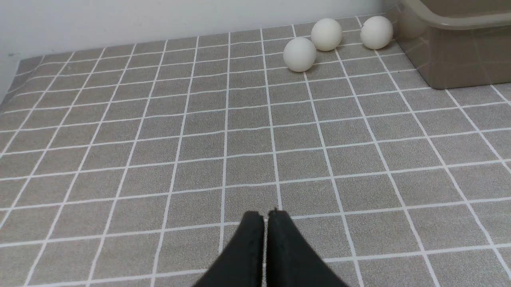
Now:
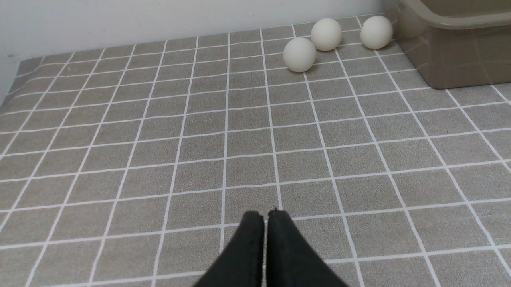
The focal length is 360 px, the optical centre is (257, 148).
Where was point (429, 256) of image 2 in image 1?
[428, 255]
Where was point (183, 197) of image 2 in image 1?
[183, 195]
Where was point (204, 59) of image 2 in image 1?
[204, 59]
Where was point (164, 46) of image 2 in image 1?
[164, 45]
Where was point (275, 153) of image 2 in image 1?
[275, 152]
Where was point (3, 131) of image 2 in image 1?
[3, 130]
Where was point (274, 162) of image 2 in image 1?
[273, 161]
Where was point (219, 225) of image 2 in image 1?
[219, 224]
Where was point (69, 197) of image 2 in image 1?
[68, 195]
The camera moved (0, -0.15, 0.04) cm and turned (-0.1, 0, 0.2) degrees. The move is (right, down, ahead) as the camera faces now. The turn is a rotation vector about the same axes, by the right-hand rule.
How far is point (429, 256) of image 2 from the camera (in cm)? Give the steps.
Same point in image 1: (428, 255)
Lens distortion: small
Corrected for the turn = (428, 255) rotated by (0.1, 0, -0.2) degrees = (428, 254)
Shift in y = 254 - 256 = -2 px, too small to triangulate
Estimated depth ≈ 25.1 cm
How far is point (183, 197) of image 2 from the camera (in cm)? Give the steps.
Same point in image 1: (183, 195)
Lens distortion: small
Corrected for the turn = (183, 195) rotated by (0.1, 0, -0.2) degrees = (183, 195)
Shift in y = 195 - 197 = -2 px, too small to triangulate
Estimated depth ≈ 31.4 cm
